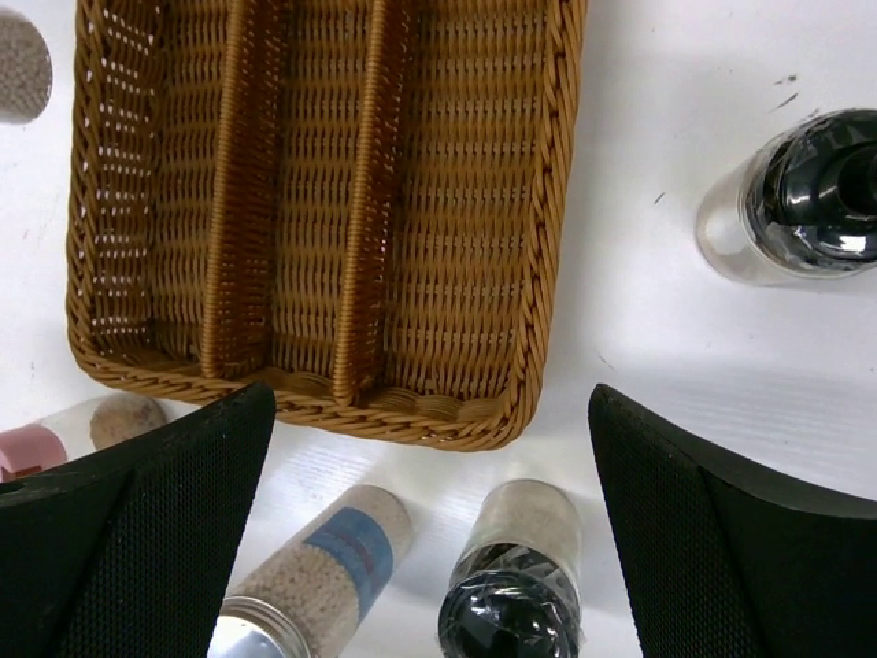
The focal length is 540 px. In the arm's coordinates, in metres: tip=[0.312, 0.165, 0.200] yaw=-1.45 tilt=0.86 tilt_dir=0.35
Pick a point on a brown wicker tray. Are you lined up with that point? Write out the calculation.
Brown wicker tray: at (318, 188)
Spot straight below the gripper: (518, 345)
Gap right in the picture ≈ -0.128 m
Gap up in the picture ≈ 0.097 m
Picture right, in the arm's axes = (cos(yaw), sin(yaw)) = (cos(-1.45), sin(-1.45)) = (0.121, -0.993)
Picture up, in the arm's axes = (-sin(yaw), cos(yaw)) = (0.993, 0.121)
Move = gap right × picture right + gap up × picture up = -0.128 × (0.121, -0.993) + 0.097 × (0.993, 0.121) = (0.081, 0.139) m
Target = tip + move = (0.312, 0.165) + (0.081, 0.139) = (0.393, 0.304) m
Length of the move = √(0.081² + 0.139²) = 0.161 m
Lined up (within 0.02 m)? 0.161 ≥ 0.02, so no
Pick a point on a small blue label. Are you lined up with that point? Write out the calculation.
Small blue label: at (351, 535)
Spot straight below the gripper: (518, 345)
Gap right in the picture ≈ -0.082 m
Gap up in the picture ≈ -0.102 m
Picture right, in the arm's axes = (cos(yaw), sin(yaw)) = (cos(-1.45), sin(-1.45)) = (0.121, -0.993)
Picture up, in the arm's axes = (-sin(yaw), cos(yaw)) = (0.993, 0.121)
Move = gap right × picture right + gap up × picture up = -0.082 × (0.121, -0.993) + (-0.102) × (0.993, 0.121) = (-0.111, 0.069) m
Target = tip + move = (0.312, 0.165) + (-0.111, 0.069) = (0.201, 0.234) m
Length of the move = √((-0.111)² + 0.069²) = 0.131 m
Lined up (within 0.02 m)? 0.131 ≥ 0.02, so no
